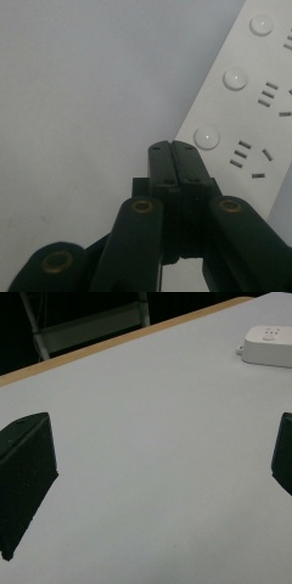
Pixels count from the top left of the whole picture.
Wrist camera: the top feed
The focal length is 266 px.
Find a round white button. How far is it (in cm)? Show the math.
Position in the image: (207, 136)
Opposite edges: (193, 138), (219, 138)
Size in the image = 219 - 193 = 26 px
Actual size ~ 1.5 cm
Distance from the camera = focal length * actual size / size in the image = 266 * 1.5 / 26 = 15.3 cm
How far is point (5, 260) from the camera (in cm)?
17.8
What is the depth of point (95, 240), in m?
0.180
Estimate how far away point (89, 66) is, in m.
0.206
